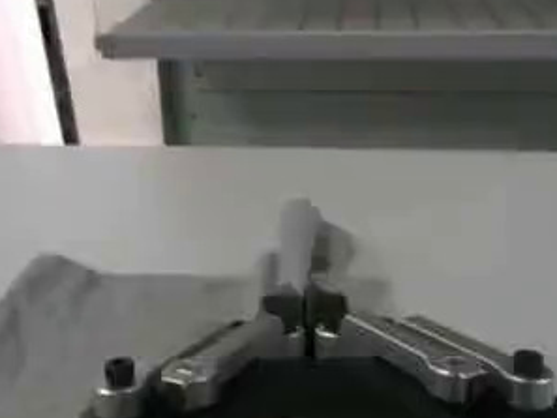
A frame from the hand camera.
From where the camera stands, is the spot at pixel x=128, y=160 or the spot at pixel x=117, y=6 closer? The spot at pixel x=128, y=160.
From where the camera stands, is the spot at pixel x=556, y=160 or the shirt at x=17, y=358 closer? The shirt at x=17, y=358.
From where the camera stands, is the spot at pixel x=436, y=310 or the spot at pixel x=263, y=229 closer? The spot at pixel x=436, y=310.
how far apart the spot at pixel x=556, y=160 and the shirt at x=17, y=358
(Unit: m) 0.295 m.
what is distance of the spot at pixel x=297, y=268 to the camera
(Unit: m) 0.263 m.
